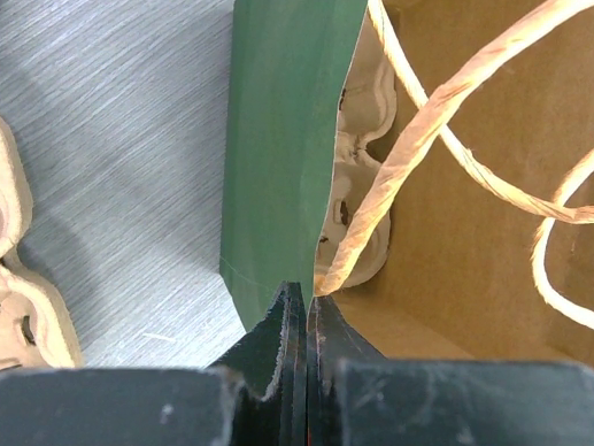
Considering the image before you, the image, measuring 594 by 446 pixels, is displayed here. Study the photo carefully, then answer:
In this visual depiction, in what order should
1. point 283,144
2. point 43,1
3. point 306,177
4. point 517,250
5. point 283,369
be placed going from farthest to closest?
point 43,1 → point 517,250 → point 283,144 → point 306,177 → point 283,369

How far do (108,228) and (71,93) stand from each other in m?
0.098

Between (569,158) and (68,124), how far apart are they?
31.6 centimetres

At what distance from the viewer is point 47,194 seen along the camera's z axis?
32.7 centimetres

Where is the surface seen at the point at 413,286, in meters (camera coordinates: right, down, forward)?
(0.085, 0.047, 0.328)

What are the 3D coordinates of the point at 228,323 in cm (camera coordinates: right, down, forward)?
(-5.7, 8.3, 37.2)

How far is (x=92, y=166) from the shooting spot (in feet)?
1.094

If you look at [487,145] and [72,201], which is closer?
[487,145]

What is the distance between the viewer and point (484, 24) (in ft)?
0.841

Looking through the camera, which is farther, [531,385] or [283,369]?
[283,369]

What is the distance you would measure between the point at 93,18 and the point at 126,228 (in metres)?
0.150

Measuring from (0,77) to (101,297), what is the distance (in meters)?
0.166

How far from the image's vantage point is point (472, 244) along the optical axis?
0.271m

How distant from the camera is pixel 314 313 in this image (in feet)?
0.367

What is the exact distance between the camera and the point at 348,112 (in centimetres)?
35.6

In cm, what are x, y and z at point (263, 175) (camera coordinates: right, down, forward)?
(-1.5, -2.2, 20.8)

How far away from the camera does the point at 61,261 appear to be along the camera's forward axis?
0.334m

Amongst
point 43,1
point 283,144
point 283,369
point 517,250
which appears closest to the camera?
point 283,369

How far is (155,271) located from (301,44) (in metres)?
0.243

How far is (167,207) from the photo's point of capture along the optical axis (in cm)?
35.0

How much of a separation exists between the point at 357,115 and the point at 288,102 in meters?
0.188

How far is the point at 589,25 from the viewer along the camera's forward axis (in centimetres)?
19.1

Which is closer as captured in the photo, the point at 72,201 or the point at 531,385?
the point at 531,385
